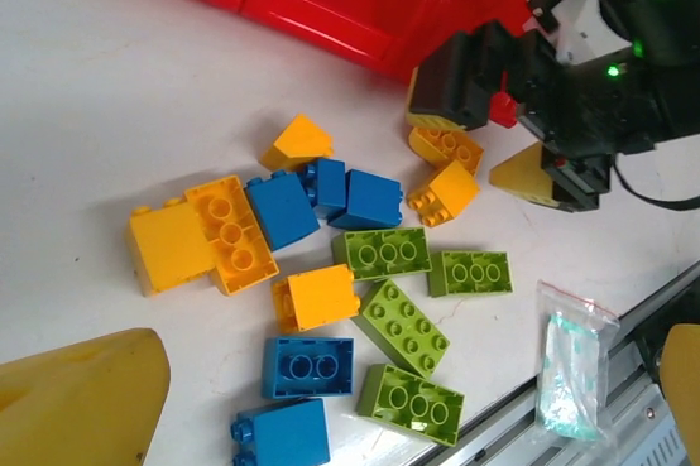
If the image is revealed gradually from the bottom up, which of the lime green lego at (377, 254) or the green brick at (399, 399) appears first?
the green brick
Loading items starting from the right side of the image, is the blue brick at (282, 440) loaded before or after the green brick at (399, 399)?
after
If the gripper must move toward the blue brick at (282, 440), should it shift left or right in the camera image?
left
